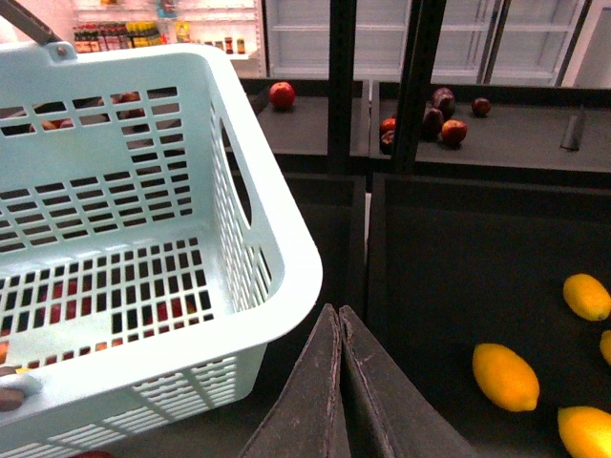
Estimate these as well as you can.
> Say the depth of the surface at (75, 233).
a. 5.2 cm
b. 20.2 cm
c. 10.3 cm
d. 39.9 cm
d. 39.9 cm
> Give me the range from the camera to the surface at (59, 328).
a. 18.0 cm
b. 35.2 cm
b. 35.2 cm
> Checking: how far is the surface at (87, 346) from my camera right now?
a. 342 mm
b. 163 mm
a. 342 mm
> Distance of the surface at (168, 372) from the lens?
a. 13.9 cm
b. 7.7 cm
a. 13.9 cm
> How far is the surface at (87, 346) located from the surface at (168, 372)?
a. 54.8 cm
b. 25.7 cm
b. 25.7 cm
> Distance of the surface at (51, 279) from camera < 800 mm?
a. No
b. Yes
b. Yes
